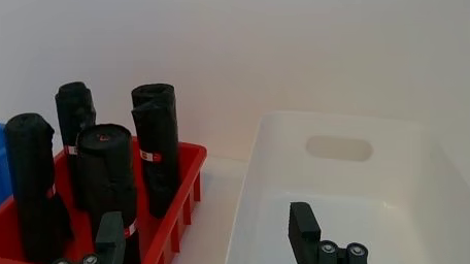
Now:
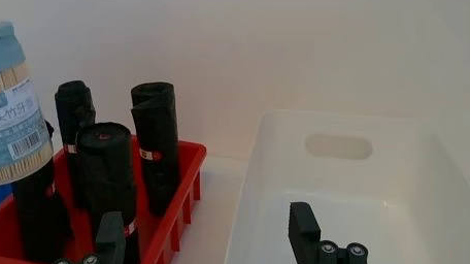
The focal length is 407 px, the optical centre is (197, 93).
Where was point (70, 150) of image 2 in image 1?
[71, 151]
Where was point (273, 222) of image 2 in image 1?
[273, 223]
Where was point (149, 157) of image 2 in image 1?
[150, 158]
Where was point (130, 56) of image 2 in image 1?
[130, 57]
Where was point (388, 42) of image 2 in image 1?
[387, 44]
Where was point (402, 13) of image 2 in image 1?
[402, 15]
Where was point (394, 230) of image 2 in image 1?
[394, 231]
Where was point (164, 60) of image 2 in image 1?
[164, 61]
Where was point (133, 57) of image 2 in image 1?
[133, 58]
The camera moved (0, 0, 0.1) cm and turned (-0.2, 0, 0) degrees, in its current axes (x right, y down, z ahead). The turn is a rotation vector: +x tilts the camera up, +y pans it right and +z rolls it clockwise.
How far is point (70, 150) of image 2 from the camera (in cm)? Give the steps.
Match in image 1: (71, 151)
Lens distortion: small
Corrected for the turn = (71, 151) rotated by (0.2, 0, 0) degrees = (71, 150)
Parallax in x = 71 − 70 = 1 px, too small to triangulate
Estimated depth ≈ 47.5 cm
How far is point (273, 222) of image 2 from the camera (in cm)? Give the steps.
Match in image 1: (273, 223)
Lens distortion: small
Corrected for the turn = (273, 223) rotated by (0.2, 0, 0) degrees = (273, 221)
Parallax in y = 221 − 222 = -1 px, too small to triangulate
Estimated depth ≈ 47.8 cm
